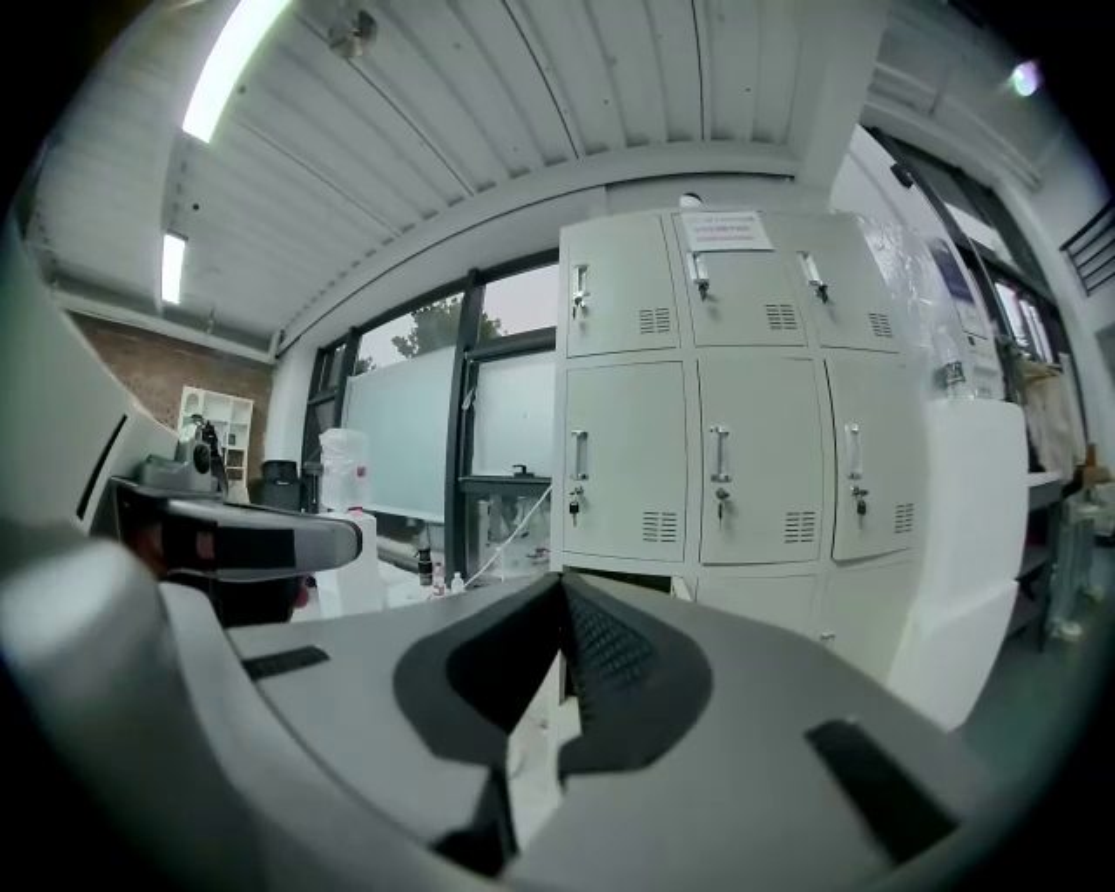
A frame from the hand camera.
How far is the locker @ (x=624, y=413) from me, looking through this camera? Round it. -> 0.56m
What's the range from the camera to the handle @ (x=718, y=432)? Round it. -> 0.48m
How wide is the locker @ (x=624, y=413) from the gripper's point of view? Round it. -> 0.25m
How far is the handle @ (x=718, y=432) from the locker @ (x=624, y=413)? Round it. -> 0.20m
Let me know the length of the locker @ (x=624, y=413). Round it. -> 0.41m
